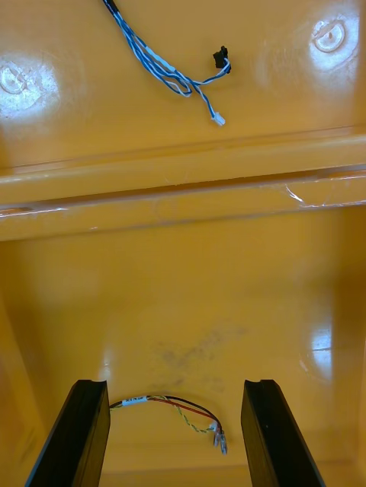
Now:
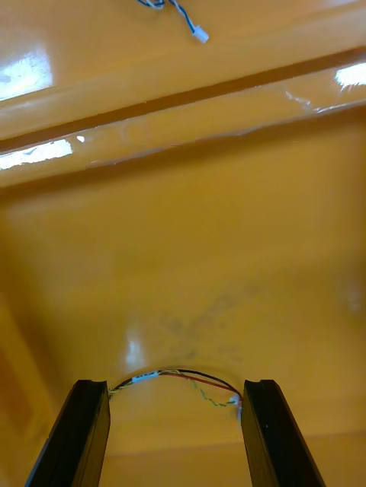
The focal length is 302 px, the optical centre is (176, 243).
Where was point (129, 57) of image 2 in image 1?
[156, 127]
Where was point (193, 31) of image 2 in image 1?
[212, 116]
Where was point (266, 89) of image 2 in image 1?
[272, 187]
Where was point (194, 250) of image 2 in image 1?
[192, 292]
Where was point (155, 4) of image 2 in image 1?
[185, 93]
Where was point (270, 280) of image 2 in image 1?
[255, 323]
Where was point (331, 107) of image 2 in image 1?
[322, 205]
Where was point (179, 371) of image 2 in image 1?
[166, 397]
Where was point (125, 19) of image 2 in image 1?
[157, 97]
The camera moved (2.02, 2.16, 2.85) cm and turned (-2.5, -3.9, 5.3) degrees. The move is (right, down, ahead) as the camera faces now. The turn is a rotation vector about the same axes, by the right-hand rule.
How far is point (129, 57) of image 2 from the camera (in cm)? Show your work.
Same point in image 1: (156, 127)
Lens distortion: small
Corrected for the turn = (156, 127) rotated by (2.5, 3.9, -5.3) degrees = (165, 113)
Shift in y = 113 - 57 = 56 px
Pixels from centre = 113 - 243 = -130 px
Depth = (focal length · move down - pixels from centre · move ahead) / shift = (302 · 2.16 - (-130) · 2.85) / 56 = (652.32 - (-370.5)) / 56 = 1022.82 / 56 = 18.3 cm
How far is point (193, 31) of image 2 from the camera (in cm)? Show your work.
Same point in image 1: (212, 116)
Lens distortion: small
Corrected for the turn = (212, 116) rotated by (2.5, 3.9, -5.3) degrees = (221, 95)
Shift in y = 95 - 31 = 64 px
Pixels from centre = 95 - 243 = -148 px
Depth = (focal length · move down - pixels from centre · move ahead) / shift = (302 · 2.16 - (-148) · 2.85) / 64 = (652.32 - (-421.8)) / 64 = 1074.12 / 64 = 16.8 cm
